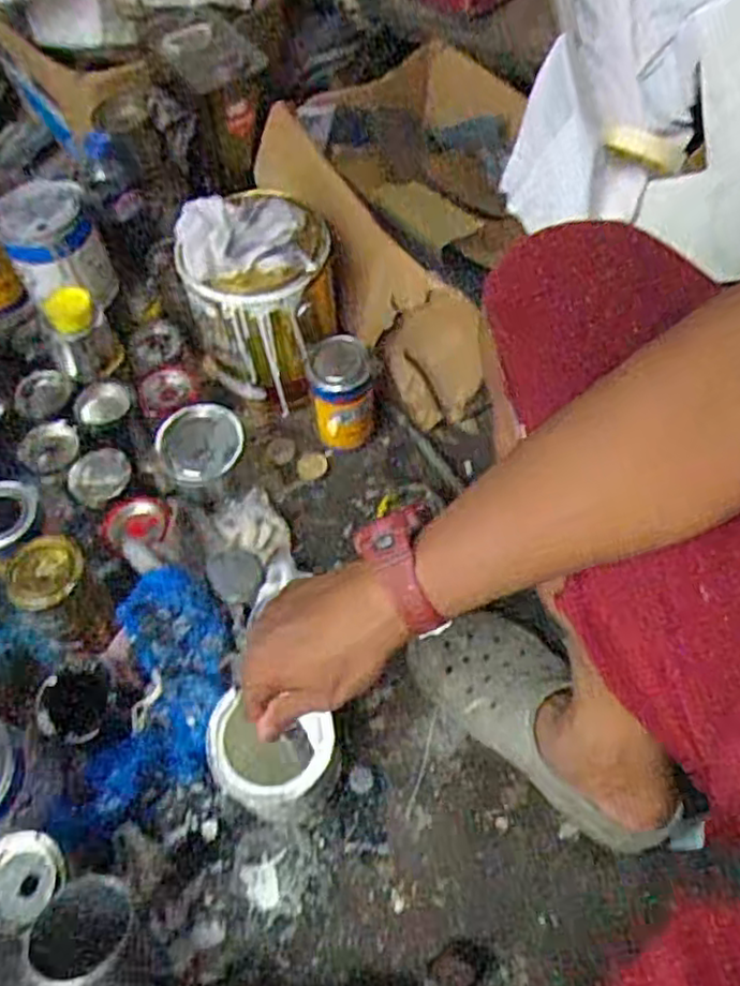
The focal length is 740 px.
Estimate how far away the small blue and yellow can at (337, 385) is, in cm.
86.1
